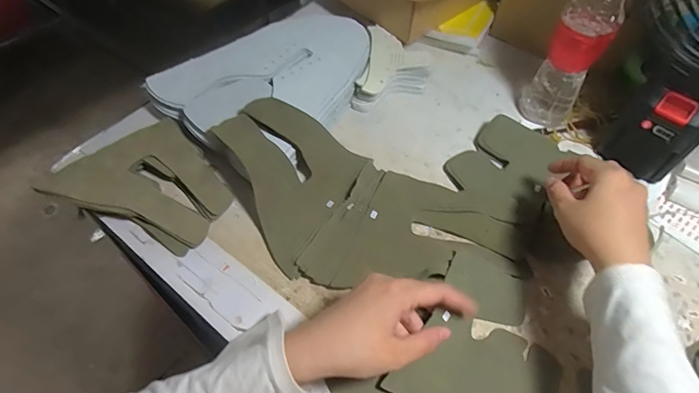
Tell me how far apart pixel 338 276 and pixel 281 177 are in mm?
122

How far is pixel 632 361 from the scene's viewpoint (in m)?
0.27

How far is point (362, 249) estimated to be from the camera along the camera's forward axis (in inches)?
16.33

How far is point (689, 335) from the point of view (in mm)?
379

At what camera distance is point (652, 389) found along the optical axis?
0.851ft

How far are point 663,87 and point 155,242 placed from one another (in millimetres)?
528

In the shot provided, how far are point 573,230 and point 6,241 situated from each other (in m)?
1.73

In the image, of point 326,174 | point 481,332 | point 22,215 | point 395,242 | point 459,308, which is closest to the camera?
point 459,308

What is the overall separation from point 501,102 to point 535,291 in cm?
26.4

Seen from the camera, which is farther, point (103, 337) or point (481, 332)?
point (103, 337)

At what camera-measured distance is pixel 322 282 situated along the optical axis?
1.297 feet

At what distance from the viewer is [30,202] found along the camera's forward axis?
1514 mm

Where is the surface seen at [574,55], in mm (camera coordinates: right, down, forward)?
(238, -149, 452)

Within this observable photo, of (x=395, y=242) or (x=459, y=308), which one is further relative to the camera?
(x=395, y=242)

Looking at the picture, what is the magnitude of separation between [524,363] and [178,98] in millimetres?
453

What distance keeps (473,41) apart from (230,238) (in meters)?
0.42

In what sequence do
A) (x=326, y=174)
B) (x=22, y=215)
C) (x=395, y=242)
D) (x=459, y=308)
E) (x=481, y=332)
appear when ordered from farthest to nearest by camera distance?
1. (x=22, y=215)
2. (x=326, y=174)
3. (x=395, y=242)
4. (x=481, y=332)
5. (x=459, y=308)

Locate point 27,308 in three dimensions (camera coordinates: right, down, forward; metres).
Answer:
(-1.074, 0.373, 1.423)

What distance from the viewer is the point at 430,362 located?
35.6cm

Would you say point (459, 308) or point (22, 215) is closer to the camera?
point (459, 308)

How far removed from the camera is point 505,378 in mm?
354

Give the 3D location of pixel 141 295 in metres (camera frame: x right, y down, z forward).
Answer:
(-0.756, 0.360, 1.556)

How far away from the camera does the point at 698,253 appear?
16.94 inches
